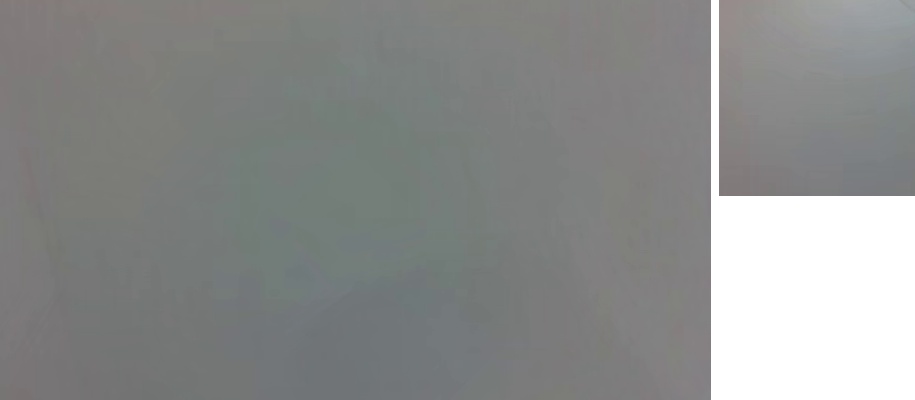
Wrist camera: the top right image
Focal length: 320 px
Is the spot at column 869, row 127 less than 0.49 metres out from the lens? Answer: yes
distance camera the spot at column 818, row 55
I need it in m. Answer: around 0.433 metres
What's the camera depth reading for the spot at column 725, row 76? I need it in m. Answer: around 0.393 metres
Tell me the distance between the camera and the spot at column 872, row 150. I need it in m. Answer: around 0.334 metres
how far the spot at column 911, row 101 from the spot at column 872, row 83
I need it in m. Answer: around 0.053 metres
